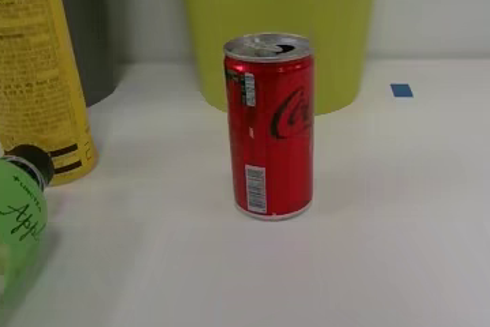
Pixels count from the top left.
The depth of the yellow bottle at pixel (22, 32) is 32.6 cm.
The camera sees the can at pixel (271, 124) at a depth of 30.1 cm.
The width of the can at pixel (271, 124) is 4.9 cm.
The real-world length of the can at pixel (271, 124) comes to approximately 11.1 cm.
